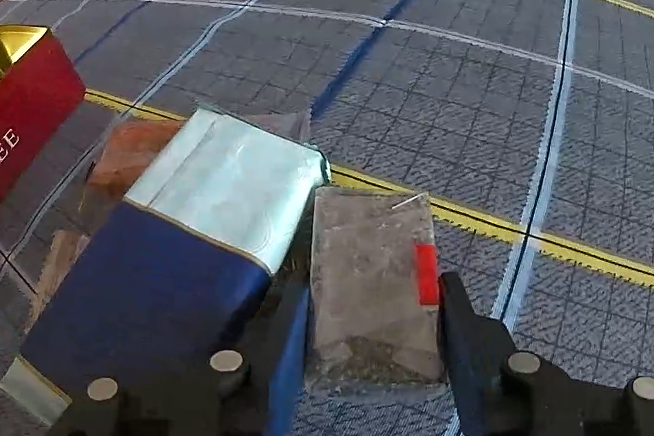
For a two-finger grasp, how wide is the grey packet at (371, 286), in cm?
3.3 centimetres
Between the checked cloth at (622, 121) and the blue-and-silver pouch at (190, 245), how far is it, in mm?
187 millimetres
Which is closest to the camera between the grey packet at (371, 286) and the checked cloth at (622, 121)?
the grey packet
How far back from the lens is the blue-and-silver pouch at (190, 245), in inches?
4.1 inches
